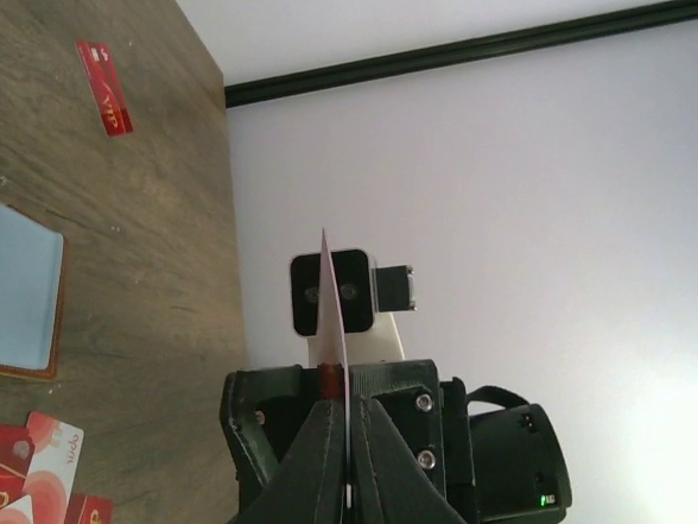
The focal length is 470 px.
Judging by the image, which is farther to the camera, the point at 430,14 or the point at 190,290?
the point at 430,14

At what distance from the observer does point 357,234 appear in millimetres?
808

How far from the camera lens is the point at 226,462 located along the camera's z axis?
581 millimetres

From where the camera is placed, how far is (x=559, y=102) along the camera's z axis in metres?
0.82

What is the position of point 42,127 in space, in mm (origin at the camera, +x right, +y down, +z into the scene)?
(-231, -101, 343)

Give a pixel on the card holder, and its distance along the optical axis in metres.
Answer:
(13, 282), 0.281 metres

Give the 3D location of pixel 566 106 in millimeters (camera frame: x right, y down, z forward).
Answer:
(385, -275, 817)

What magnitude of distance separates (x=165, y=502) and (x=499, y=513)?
1.060 feet

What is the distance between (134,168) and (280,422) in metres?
0.38

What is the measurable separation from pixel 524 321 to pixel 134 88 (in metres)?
0.64

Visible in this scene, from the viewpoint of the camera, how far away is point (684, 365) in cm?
71.0

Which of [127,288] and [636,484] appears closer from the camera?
[127,288]

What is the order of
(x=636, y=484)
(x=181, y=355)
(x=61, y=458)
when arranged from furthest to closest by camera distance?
1. (x=636, y=484)
2. (x=181, y=355)
3. (x=61, y=458)

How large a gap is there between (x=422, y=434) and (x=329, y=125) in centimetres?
75.4

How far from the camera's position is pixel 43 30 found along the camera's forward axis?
0.36m

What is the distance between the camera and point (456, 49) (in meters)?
0.84

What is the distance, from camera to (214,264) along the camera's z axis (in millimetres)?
651

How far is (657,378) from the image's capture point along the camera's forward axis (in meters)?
0.71
